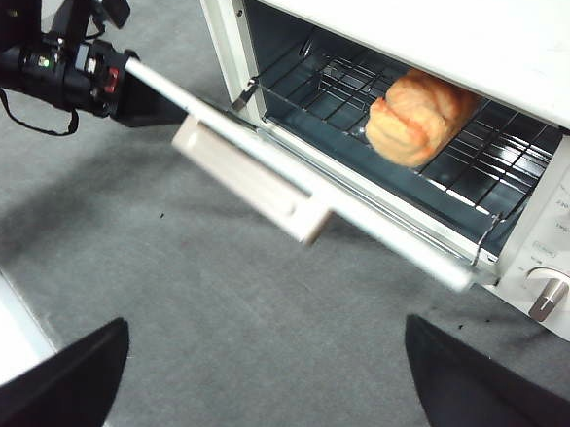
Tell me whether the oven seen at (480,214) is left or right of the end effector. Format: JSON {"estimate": "right"}
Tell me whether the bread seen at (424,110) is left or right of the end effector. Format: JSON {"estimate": "right"}
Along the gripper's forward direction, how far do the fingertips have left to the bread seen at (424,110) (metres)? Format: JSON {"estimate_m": 0.210}
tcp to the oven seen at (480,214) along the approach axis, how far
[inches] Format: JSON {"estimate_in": 10.5}
